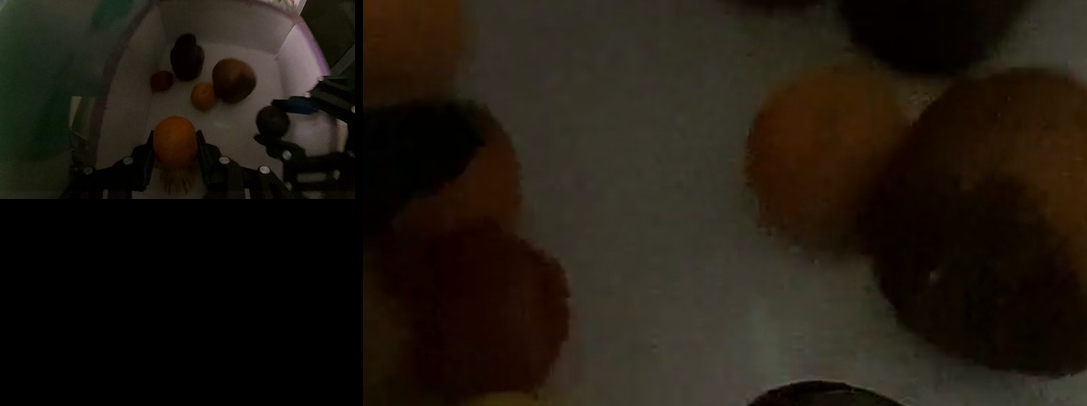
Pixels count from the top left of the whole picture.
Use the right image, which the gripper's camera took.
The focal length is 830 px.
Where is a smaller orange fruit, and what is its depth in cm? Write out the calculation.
Location: (828, 152)
Edges: (777, 237), (868, 63)
Size in the image = √((868 - 777)² + (237 - 63)²) = 196 px
Real size ≈ 5.0 cm
Depth = focal length · real size / size in the image = 830 · 5.0 / 196 = 21.2 cm
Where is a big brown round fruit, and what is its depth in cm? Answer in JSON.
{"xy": [1024, 226], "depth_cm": 15.9}
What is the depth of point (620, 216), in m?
0.22
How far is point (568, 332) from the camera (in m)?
0.19
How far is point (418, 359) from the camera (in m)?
0.17
